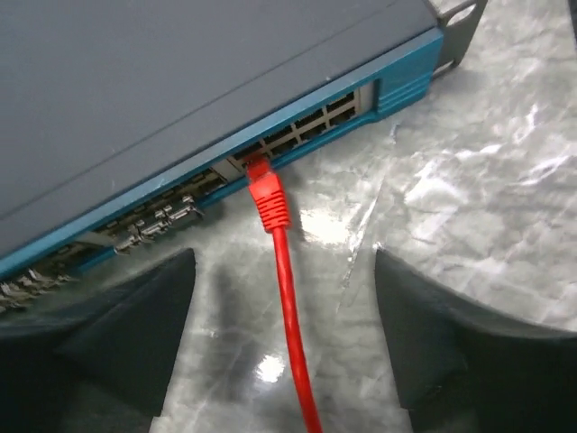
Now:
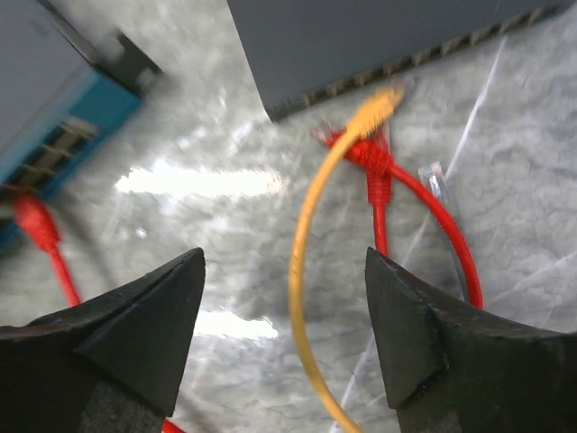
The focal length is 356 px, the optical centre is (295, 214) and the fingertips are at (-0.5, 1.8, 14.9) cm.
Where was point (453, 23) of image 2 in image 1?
out of view
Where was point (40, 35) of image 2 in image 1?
out of view
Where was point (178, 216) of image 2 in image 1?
[435, 243]
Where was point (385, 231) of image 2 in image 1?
out of view
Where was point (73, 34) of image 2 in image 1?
out of view
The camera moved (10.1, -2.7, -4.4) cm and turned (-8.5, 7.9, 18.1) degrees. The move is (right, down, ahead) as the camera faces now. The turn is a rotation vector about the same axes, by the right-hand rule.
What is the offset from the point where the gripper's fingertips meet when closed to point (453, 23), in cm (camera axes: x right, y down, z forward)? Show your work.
In image 1: out of view, so can't triangulate
Depth ≈ 16.2 cm
Right of the camera ≈ 7.3 cm
Down from the camera ≈ -8.8 cm
Offset = (right, down, depth) - fingertips = (7.3, -8.8, 16.2) - (-0.5, 1.8, 14.9) = (7.8, -10.6, 1.3) cm
Between the fingers? no
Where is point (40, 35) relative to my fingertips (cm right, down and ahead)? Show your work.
In image 1: out of view, so can't triangulate
Depth ≈ 16.2 cm
Right of the camera ≈ -11.8 cm
Down from the camera ≈ -8.3 cm
Offset = (right, down, depth) - fingertips = (-11.8, -8.3, 16.2) - (-0.5, 1.8, 14.9) = (-11.3, -10.1, 1.3) cm
Between the fingers? no
